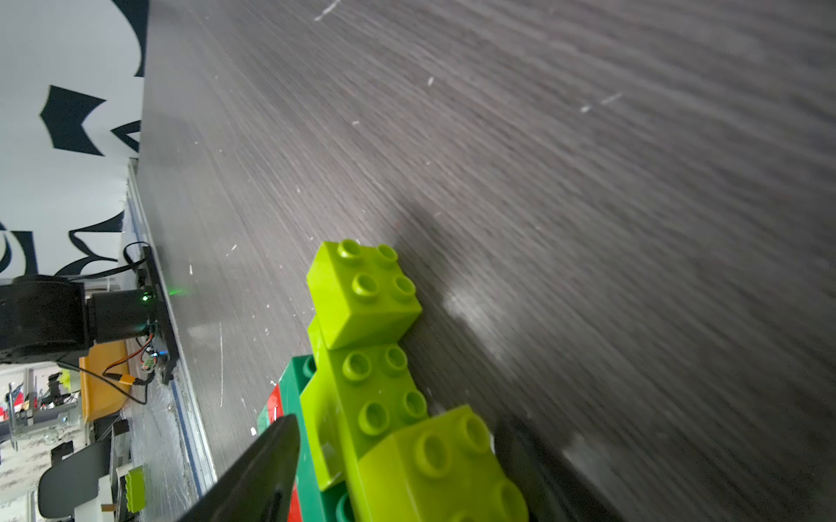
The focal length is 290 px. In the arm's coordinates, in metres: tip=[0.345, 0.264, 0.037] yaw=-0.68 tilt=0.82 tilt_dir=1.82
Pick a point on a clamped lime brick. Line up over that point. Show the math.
Clamped lime brick: pixel (367, 305)
Spot straight below the gripper: (404, 429)
Gap right in the image ≈ -0.010 m
Gap up in the image ≈ 0.037 m
Image right, in the arm's axes = (cos(yaw), sin(yaw)) = (cos(-0.68), sin(-0.68)) = (0.778, -0.629)
Image up, in the arm's axes = (-sin(yaw), cos(yaw)) = (0.629, 0.778)
Move = gap right × image right + gap up × image up = -0.010 × (0.778, -0.629) + 0.037 × (0.629, 0.778) = (0.015, 0.035) m
Goal = tip + move = (0.345, 0.264) + (0.015, 0.035) = (0.360, 0.299) m
Length of the move = √(0.015² + 0.035²) = 0.038 m
Lined up before the move (within 0.02 m)? 0.038 ≥ 0.02, so no
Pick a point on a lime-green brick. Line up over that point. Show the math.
Lime-green brick: pixel (431, 473)
Spot straight below the gripper: (404, 429)
Gap right in the image ≈ 0.024 m
Gap up in the image ≈ 0.007 m (measured parallel to the ground, though from here the point appears below the landing spot)
Image right, in the arm's axes = (cos(yaw), sin(yaw)) = (cos(-0.68), sin(-0.68)) = (0.778, -0.629)
Image up, in the arm's axes = (-sin(yaw), cos(yaw)) = (0.629, 0.778)
Move = gap right × image right + gap up × image up = 0.024 × (0.778, -0.629) + 0.007 × (0.629, 0.778) = (0.023, -0.010) m
Goal = tip + move = (0.345, 0.264) + (0.023, -0.010) = (0.368, 0.254) m
Length of the move = √(0.023² + (-0.010)²) = 0.025 m
Lined up before the move (within 0.02 m)? 0.025 ≥ 0.02, so no
